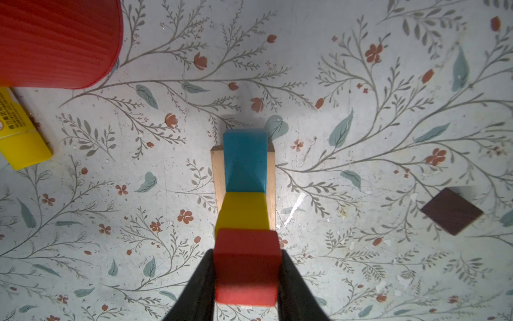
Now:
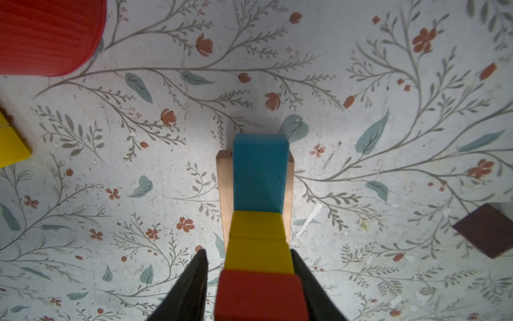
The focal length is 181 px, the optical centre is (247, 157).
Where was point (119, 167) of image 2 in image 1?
[127, 165]
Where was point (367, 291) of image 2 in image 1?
[353, 276]
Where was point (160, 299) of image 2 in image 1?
[163, 293]
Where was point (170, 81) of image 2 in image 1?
[172, 90]
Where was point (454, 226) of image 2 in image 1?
[421, 210]
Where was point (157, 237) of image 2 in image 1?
[160, 230]
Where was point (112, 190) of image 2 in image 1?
[121, 186]
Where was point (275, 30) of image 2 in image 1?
[256, 49]
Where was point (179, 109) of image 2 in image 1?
[180, 113]
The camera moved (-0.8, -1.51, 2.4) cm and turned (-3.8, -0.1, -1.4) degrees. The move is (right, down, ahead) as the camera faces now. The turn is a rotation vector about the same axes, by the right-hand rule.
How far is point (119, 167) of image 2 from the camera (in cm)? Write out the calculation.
In image 1: (127, 165)
Lens distortion: small
With the camera's turn undone = (127, 165) rotated by (3.8, 0.1, 1.4) degrees = (127, 150)
Shift in y = 150 - 167 = -17 px
Pixels from centre = 150 - 157 = -7 px
Depth = (focal length · move down - pixels from centre · move ahead) / shift = (181 · (-1.51) - (-7) · 2.4) / (-17) = (-273.31 - (-16.8)) / (-17) = -256.51 / (-17) = 15.1 cm
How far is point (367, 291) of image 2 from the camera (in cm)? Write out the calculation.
In image 1: (353, 276)
Lens distortion: small, but non-square pixels can throw off triangulation
Depth by eye ≈ 19.0 cm
